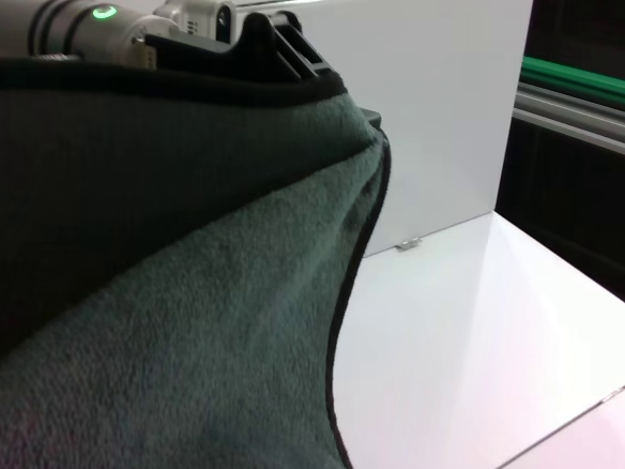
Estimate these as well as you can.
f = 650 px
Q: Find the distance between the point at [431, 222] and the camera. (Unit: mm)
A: Maybe 990 millimetres.
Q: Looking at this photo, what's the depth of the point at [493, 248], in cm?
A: Maybe 97.6 centimetres.
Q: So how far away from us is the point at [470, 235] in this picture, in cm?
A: I'd say 100.3 centimetres.
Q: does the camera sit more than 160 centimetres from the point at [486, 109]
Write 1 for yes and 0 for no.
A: 0
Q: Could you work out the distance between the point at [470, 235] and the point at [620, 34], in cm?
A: I'd say 104.9 centimetres.
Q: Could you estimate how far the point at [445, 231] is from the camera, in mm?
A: 1007 millimetres.
